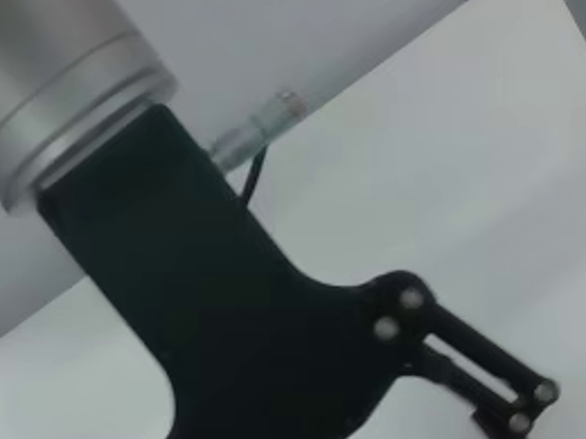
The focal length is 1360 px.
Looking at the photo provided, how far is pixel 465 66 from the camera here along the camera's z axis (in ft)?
2.33

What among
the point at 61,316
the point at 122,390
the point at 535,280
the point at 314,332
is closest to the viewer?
the point at 314,332

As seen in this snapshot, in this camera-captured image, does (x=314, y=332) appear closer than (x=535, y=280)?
Yes

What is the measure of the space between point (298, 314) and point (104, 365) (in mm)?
338

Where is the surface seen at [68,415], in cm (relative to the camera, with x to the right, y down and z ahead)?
(-10.9, 9.5, 65.3)

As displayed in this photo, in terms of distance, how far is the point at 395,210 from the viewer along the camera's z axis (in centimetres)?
63.4

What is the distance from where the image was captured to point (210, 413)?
1.152 feet

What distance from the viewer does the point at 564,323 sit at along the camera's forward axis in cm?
50.4

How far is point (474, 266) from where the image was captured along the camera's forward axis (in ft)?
1.85

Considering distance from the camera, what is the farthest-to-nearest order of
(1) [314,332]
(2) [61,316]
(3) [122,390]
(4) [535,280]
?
(2) [61,316] > (3) [122,390] > (4) [535,280] > (1) [314,332]

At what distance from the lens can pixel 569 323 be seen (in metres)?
0.50

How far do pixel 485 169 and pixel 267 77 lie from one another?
0.21 metres

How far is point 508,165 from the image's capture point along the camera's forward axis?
612 millimetres

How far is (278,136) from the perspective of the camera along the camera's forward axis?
0.80 metres

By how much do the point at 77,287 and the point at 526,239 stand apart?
0.970 ft

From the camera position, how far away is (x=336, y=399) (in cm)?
35.6

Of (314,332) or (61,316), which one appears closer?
(314,332)

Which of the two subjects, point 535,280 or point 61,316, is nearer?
point 535,280

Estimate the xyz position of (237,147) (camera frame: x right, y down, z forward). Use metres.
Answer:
(-0.032, -0.042, 0.796)

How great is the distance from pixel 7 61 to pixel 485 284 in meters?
0.28

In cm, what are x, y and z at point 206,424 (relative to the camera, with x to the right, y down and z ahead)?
(-2.2, 5.3, 35.2)

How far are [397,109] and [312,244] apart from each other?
10.1cm

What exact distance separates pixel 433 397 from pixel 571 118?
6.53 inches
